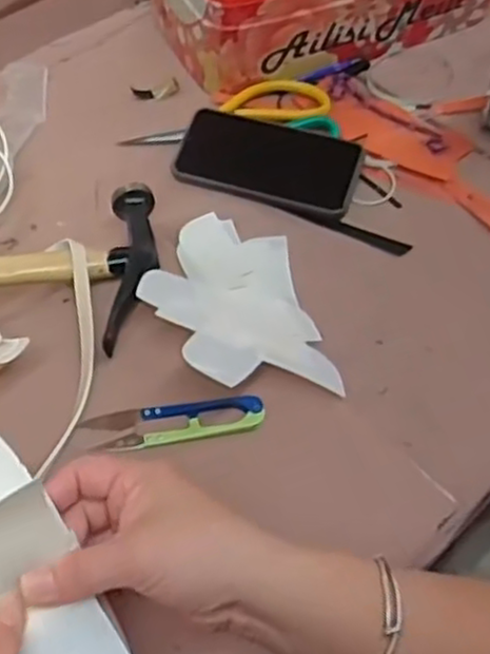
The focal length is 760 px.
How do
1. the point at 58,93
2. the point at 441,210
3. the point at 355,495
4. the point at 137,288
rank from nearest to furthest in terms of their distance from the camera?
the point at 355,495 → the point at 137,288 → the point at 441,210 → the point at 58,93

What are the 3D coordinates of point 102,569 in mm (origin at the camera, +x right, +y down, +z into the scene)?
(-65, 111, 347)

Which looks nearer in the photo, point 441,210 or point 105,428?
point 105,428

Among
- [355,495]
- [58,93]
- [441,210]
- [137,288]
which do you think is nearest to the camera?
[355,495]

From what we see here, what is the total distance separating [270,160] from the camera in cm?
64.9

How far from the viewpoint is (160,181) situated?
643mm

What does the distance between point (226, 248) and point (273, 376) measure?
13.6 cm

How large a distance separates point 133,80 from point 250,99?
0.12 meters

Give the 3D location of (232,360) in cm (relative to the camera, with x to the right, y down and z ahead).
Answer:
(-0.8, 2.1, 48.5)

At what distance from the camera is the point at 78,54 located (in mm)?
741

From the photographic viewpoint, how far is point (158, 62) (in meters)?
0.73

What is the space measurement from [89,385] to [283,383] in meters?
0.13

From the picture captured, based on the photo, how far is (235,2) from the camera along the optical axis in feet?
2.10

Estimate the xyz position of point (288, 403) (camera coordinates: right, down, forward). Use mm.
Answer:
(28, 49, 498)

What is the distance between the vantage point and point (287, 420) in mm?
495

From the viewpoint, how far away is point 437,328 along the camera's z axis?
1.857 ft

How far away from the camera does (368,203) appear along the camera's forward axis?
2.114 ft

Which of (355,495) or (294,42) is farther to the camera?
(294,42)

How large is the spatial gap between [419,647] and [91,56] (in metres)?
0.61

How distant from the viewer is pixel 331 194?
634 mm

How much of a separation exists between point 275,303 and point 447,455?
0.518 ft

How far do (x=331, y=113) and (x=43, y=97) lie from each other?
271mm

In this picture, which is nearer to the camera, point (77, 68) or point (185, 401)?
point (185, 401)
